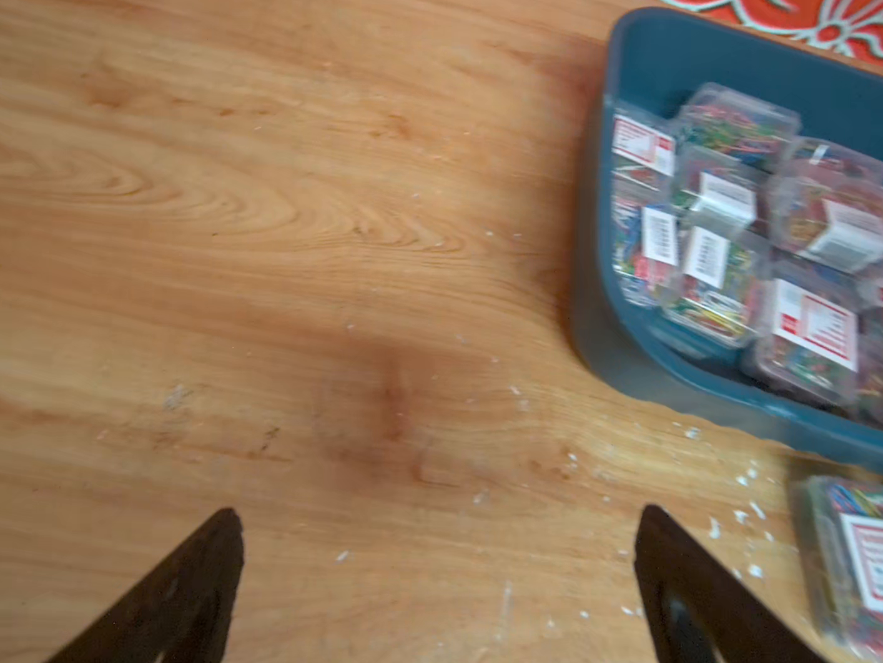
> Where is the storage box at [675, 58] left-right relative to the gripper fingers, and how far?
right 0.163 m
> would 0.2 m of forward travel leave the gripper short of the storage box at [675, 58]
Yes or no?
yes
